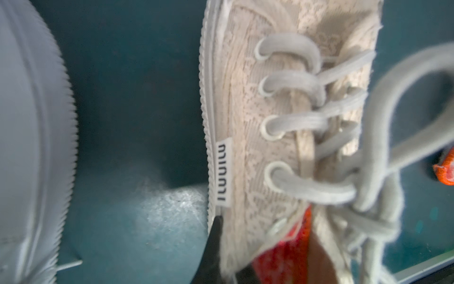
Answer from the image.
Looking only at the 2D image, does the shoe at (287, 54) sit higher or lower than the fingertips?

In the 2D image, the shoe at (287, 54) appears higher than the fingertips.

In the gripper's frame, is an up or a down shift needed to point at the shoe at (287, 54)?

It's up.

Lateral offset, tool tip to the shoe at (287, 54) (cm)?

From here, 3.2 cm right.

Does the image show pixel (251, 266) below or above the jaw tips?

In the image, pixel (251, 266) is below the jaw tips.

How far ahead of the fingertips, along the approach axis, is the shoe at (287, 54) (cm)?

Estimated 2.8 cm.

